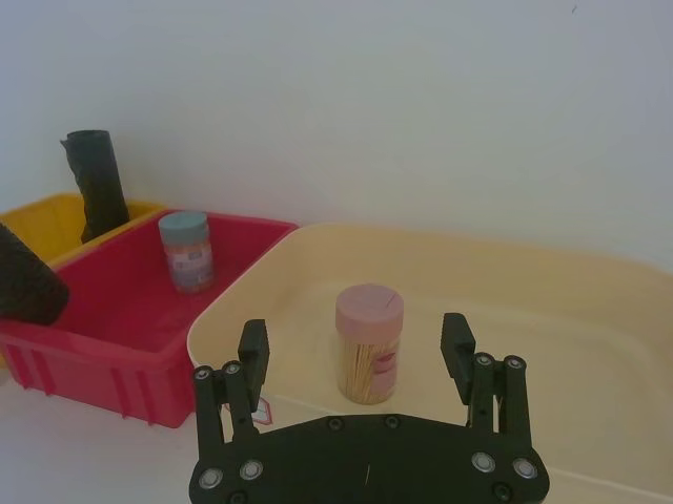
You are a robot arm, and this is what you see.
- the pink-lidded jar at (370, 309) z-depth: 0.296 m
- length (the pink-lidded jar at (370, 309)): 0.092 m
- width of the pink-lidded jar at (370, 309) in scene: 0.043 m
